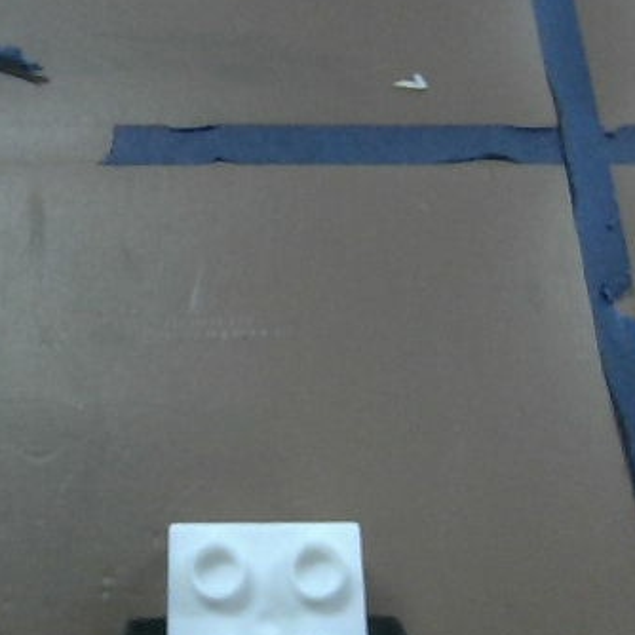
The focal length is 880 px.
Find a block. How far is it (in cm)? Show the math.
Location: (267, 601)
Edge pixels: (168, 626), (365, 626)
Size in pixels = 365 − 168 = 197 px
Actual size ≈ 3.2 cm
Depth = focal length × actual size ÷ size in pixels = 880 × 3.2 ÷ 197 = 14.3 cm
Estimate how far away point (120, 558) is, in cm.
16.3
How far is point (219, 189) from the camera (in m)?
0.190
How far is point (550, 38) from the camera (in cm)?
20.5
